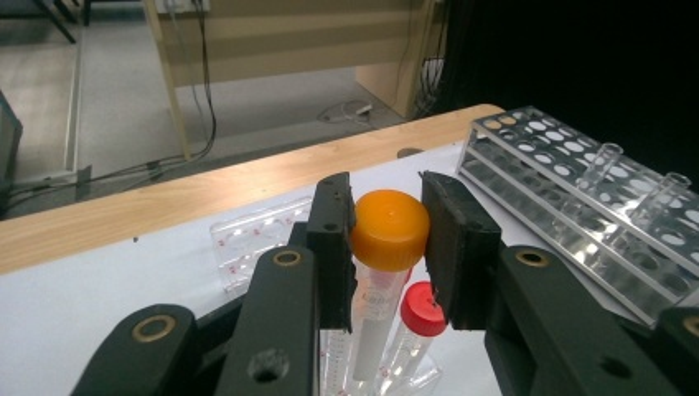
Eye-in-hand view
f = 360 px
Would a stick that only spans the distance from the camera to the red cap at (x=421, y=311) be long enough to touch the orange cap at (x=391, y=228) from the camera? yes
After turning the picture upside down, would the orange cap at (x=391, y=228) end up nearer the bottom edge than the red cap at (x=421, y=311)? yes
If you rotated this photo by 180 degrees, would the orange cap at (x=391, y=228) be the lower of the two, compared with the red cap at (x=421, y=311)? yes
